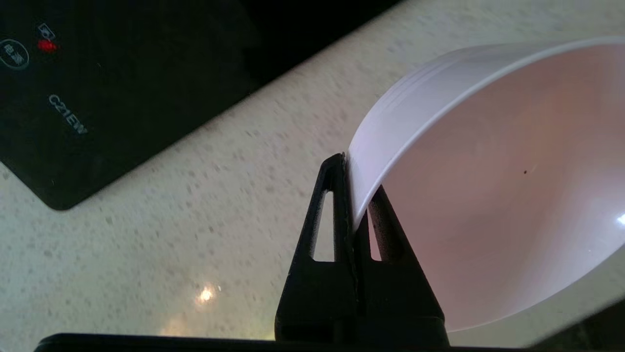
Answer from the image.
camera depth of the spot at column 219, row 178 ... 18.7 cm
the spot at column 228, row 133 depth ... 18.0 cm
distance camera to the spot at column 242, row 224 ... 19.9 cm
the spot at column 80, row 111 z-depth ... 16.2 cm
sensor-to-spot at column 197, row 209 distance ... 19.1 cm
